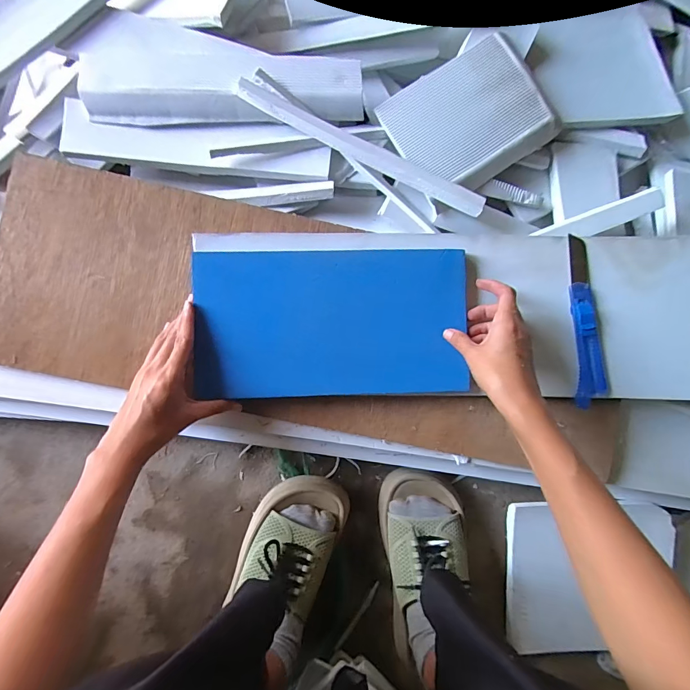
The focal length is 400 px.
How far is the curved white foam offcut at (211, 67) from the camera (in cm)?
42.0
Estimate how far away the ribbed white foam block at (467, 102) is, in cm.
45.3
